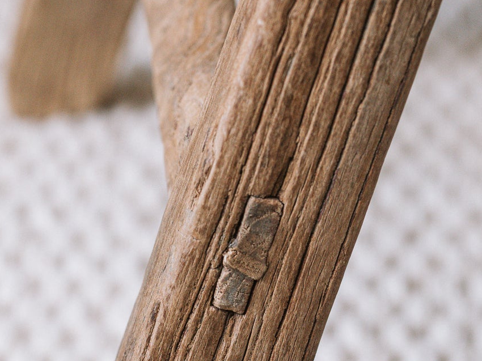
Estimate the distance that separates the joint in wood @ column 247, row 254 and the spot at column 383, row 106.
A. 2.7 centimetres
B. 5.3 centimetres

B. 5.3 centimetres

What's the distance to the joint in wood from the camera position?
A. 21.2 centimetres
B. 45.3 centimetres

B. 45.3 centimetres

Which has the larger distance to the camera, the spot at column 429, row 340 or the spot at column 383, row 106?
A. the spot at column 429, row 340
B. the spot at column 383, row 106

A. the spot at column 429, row 340

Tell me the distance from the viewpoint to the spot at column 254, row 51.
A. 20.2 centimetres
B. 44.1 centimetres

B. 44.1 centimetres

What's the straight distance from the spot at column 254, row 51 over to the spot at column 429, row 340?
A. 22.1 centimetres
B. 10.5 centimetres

A. 22.1 centimetres

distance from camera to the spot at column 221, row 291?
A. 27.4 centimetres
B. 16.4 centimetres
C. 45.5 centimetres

C. 45.5 centimetres

